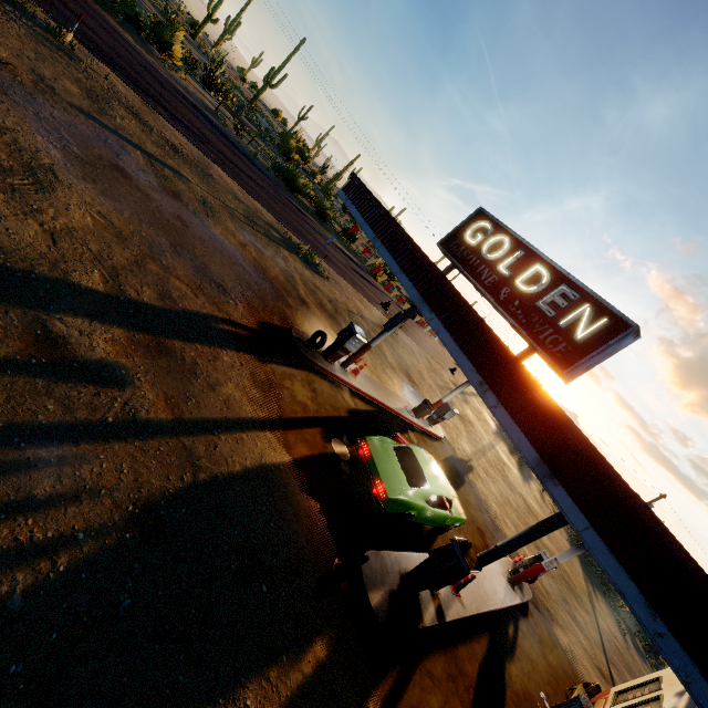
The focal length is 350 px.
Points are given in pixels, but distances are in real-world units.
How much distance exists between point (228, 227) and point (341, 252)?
56.4 ft

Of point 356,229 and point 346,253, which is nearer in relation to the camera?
point 356,229

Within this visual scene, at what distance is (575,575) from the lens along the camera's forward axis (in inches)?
913

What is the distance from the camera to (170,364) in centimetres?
657

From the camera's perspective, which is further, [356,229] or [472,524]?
[472,524]

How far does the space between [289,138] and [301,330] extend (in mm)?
44723

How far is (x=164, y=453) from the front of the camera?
5.33m

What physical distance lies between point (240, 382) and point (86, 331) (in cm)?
306

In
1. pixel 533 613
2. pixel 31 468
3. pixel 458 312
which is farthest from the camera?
pixel 533 613

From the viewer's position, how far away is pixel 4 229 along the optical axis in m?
5.56

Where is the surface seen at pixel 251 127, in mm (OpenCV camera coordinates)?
(-10361, -22906, 35844)

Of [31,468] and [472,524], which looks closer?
[31,468]

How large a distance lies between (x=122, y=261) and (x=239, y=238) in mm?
6664

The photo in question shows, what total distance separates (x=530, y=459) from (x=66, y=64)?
16637mm

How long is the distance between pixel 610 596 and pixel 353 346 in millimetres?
30749

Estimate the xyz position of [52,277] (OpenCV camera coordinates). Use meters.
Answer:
(-4.85, -1.24, 5.70)

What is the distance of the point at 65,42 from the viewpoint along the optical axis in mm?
11648

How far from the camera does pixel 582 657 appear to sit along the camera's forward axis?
47.2 feet

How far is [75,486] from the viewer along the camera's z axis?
4148 millimetres

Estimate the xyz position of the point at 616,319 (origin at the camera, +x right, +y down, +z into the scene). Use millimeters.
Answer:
(5004, -664, 6742)

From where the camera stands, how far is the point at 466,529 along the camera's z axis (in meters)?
13.3

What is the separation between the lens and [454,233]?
10.2 meters

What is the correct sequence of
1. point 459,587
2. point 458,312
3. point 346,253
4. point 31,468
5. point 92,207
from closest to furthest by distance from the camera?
point 31,468, point 458,312, point 92,207, point 459,587, point 346,253
